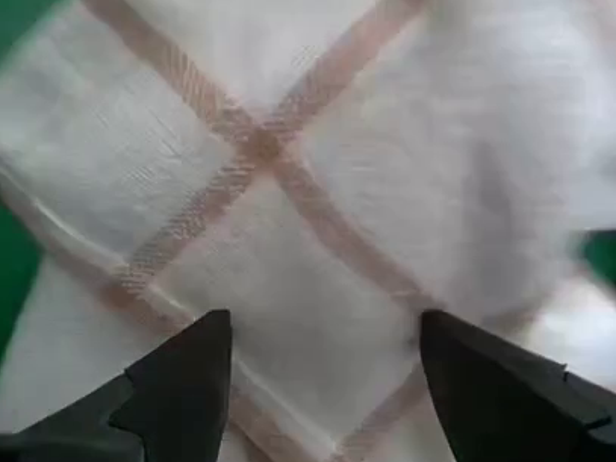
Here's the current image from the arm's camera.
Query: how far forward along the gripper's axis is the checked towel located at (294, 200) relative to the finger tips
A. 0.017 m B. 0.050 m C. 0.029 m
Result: A.
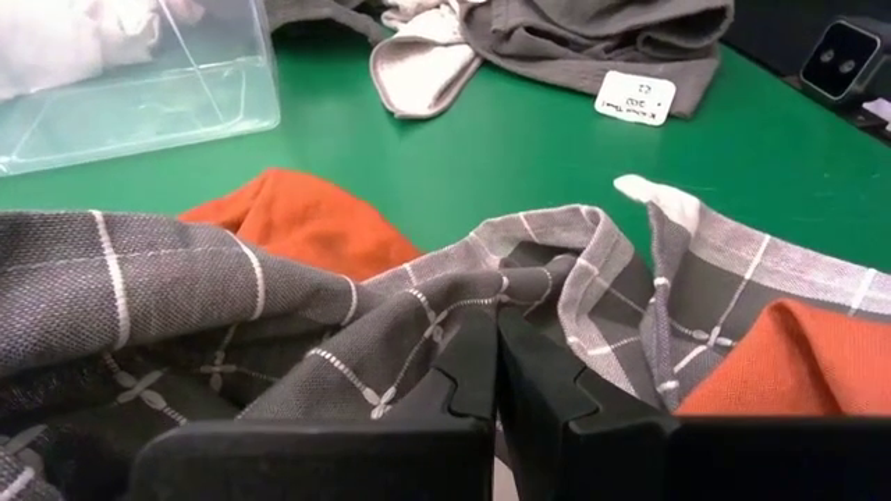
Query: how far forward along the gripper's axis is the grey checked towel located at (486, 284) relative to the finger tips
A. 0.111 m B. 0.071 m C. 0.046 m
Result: C.
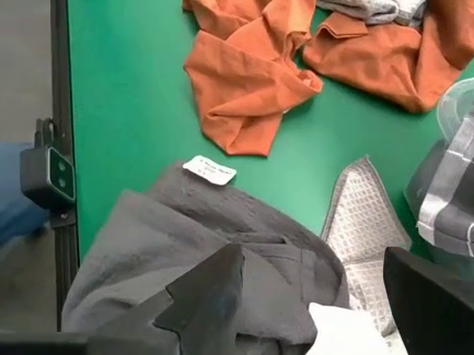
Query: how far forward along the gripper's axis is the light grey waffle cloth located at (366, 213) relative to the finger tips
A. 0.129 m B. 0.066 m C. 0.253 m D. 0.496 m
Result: C.
